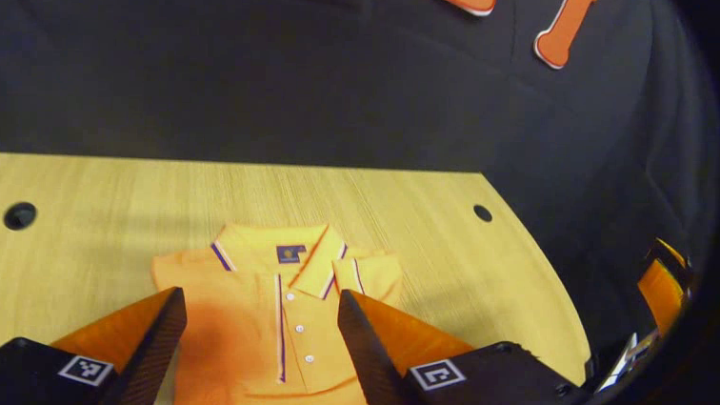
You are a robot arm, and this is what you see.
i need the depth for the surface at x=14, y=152 243 millimeters
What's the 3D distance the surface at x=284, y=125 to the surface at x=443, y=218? 339 millimeters
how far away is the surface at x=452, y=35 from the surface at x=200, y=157 450 millimeters
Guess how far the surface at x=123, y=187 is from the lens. 329 millimeters
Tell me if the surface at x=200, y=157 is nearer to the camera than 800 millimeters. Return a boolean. True
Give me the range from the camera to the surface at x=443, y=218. 555 millimeters
